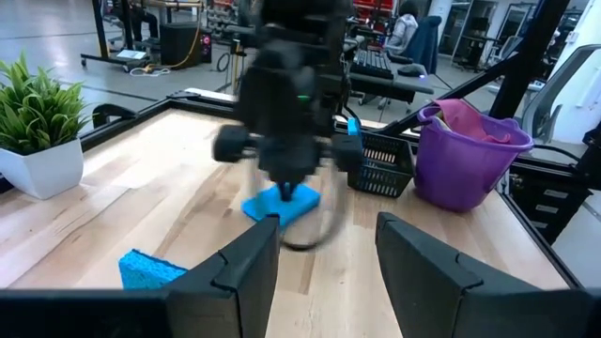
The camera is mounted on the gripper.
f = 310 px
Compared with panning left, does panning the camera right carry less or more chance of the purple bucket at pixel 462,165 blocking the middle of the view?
more
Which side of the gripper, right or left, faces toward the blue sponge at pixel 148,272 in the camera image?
left
